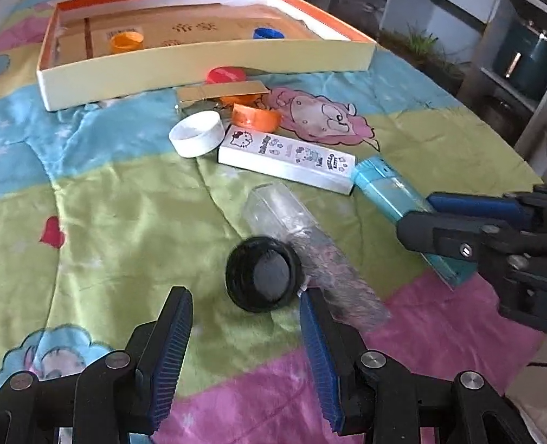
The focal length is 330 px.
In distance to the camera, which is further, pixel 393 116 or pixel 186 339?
pixel 393 116

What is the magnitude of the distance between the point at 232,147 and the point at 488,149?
0.795 feet

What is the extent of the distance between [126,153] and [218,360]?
12.6 centimetres

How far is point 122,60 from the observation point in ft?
0.63

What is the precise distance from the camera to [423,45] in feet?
4.19

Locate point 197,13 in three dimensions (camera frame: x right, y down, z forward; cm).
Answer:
(-9.1, -25.9, 35.0)

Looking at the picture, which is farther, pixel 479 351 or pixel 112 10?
pixel 112 10

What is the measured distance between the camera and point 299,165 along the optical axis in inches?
7.00

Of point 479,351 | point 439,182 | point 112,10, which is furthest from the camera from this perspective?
point 112,10

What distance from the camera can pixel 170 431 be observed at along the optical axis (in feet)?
0.32

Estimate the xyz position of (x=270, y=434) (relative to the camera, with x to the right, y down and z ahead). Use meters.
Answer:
(0.000, 0.076, 0.102)

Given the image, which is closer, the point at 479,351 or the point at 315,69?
the point at 479,351

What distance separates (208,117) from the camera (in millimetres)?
186

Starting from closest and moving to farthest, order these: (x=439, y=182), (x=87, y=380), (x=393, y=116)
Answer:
1. (x=87, y=380)
2. (x=439, y=182)
3. (x=393, y=116)

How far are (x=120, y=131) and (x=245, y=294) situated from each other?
131 mm

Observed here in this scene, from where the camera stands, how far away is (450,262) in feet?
0.47

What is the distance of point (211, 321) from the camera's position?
0.416 ft

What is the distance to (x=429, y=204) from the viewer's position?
0.16 meters

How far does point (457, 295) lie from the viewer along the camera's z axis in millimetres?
153

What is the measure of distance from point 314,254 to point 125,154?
12.1 cm

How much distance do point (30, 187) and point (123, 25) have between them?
0.825 ft

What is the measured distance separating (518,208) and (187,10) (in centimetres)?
41.1

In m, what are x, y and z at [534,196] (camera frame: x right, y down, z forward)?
(0.132, -0.011, 0.130)
